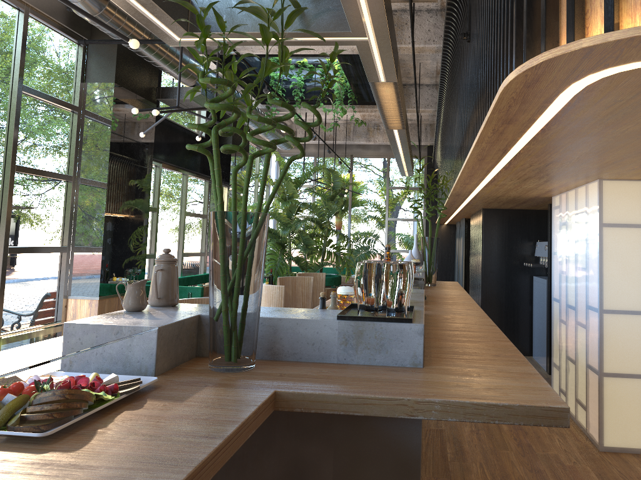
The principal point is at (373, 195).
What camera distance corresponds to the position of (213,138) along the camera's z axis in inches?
71.8

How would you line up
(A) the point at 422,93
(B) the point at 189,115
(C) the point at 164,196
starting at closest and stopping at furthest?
1. (C) the point at 164,196
2. (B) the point at 189,115
3. (A) the point at 422,93

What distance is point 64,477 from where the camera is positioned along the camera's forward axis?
980mm

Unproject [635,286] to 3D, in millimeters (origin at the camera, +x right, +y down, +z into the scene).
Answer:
(1973, 685, 4179)

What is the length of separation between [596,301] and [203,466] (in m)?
3.78

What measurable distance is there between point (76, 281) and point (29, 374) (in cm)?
535

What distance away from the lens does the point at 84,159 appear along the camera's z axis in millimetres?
6481

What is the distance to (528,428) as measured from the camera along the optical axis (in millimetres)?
4574

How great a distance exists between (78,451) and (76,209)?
6.06m

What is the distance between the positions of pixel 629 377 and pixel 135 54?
21.2 ft

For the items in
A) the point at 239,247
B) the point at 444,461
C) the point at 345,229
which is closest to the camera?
the point at 239,247

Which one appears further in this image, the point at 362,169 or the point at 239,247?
the point at 362,169

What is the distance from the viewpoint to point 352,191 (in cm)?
1345

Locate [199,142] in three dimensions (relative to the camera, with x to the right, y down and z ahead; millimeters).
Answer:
(-3044, -927, 9744)

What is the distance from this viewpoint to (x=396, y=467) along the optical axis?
1927 millimetres

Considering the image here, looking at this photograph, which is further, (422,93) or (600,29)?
(422,93)

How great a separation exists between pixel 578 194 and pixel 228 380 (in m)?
3.89

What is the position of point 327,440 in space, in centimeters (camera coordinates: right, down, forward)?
(-16, 87, 196)

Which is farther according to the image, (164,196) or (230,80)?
(164,196)

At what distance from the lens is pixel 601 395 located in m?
4.13

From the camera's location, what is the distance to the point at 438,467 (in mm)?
3719

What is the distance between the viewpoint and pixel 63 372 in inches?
64.2

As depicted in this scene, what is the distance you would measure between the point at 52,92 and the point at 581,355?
19.7 feet
